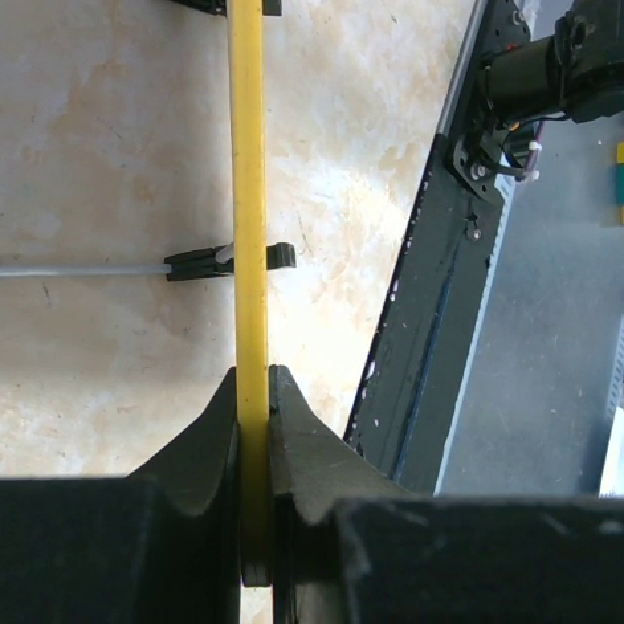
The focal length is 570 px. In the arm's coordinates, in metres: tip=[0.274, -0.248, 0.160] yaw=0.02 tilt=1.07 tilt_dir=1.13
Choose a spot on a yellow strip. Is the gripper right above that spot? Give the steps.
Yellow strip: at (247, 186)
Spot straight below the gripper: (57, 356)
Offset right in the image ≈ -0.031 m (measured in the arm's xy plane; from this camera angle, the point appears right of the landing spot)
Offset up in the image ≈ 0.039 m
Image right, in the arm's axes = (cos(yaw), sin(yaw)) = (cos(0.02), sin(0.02)) = (1.000, 0.020)
Image up, in the arm's axes = (-sin(yaw), cos(yaw)) = (-0.020, 1.000)
Move = offset right × image right + offset up × image up = -0.031 × (1.000, 0.020) + 0.039 × (-0.020, 1.000) = (-0.032, 0.038) m
Target = tip + move = (0.274, -0.248) + (-0.032, 0.038) = (0.242, -0.210) m
Distance to move = √((-0.032)² + 0.038²) = 0.050 m
Lined up (within 0.02 m)? 0.050 ≥ 0.02, so no
